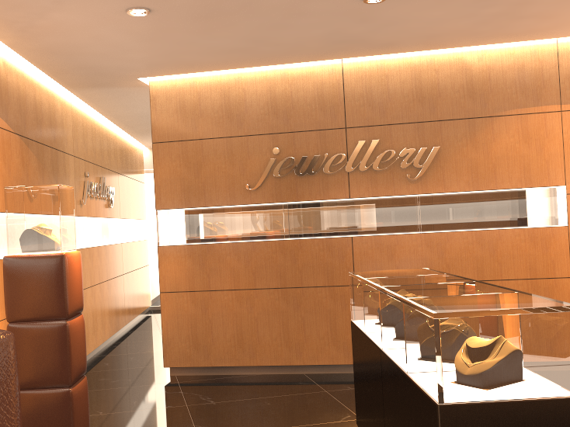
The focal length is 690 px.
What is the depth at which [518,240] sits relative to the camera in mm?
7066

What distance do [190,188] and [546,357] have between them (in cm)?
520

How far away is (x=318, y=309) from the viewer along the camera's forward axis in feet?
24.1

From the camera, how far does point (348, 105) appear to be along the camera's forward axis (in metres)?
7.31

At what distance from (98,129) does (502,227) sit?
581 centimetres

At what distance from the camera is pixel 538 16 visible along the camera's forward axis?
6.12 meters

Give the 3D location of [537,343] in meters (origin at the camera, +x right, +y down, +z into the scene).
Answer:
(1.03, 0.53, 2.87)

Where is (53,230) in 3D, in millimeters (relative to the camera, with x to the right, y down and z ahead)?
(-1681, 121, 4944)

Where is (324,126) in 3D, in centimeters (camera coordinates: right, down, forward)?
(42, -93, 734)

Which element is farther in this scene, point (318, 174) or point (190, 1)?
point (318, 174)

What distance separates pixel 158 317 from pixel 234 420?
7.23 metres

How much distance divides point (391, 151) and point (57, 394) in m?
4.08

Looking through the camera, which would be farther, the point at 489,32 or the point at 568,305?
the point at 489,32

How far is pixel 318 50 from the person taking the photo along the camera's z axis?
680cm

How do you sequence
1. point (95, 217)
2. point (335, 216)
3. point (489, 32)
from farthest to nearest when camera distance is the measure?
point (95, 217)
point (335, 216)
point (489, 32)

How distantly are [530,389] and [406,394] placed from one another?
713mm

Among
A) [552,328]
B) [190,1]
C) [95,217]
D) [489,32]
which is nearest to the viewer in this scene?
[552,328]

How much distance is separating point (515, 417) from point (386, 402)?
1.22 m

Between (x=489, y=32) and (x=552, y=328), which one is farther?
(x=489, y=32)

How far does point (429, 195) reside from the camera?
283 inches

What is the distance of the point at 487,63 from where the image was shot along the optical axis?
7118 millimetres

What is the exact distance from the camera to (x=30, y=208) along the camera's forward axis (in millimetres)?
4937

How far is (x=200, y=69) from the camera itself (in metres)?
7.30
